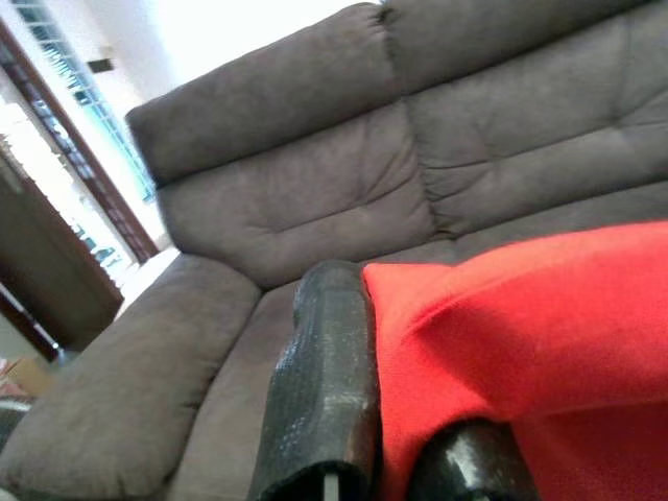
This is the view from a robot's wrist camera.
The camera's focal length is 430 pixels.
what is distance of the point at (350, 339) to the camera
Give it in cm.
Approx. 6.2 cm
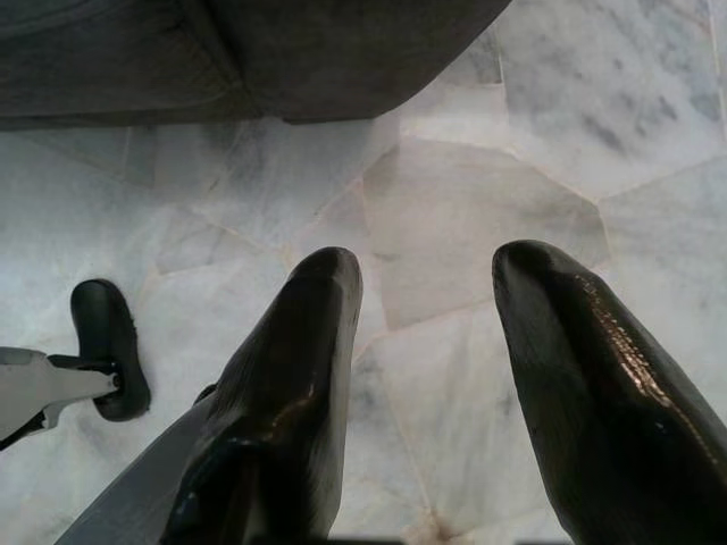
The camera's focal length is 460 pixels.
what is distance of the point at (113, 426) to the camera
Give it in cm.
Approx. 60.8 cm
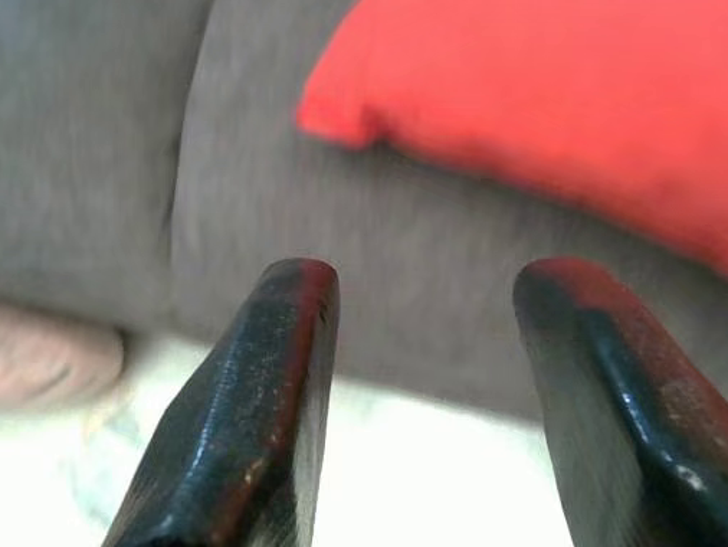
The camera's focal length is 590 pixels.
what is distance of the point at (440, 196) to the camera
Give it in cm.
Approx. 26.8 cm
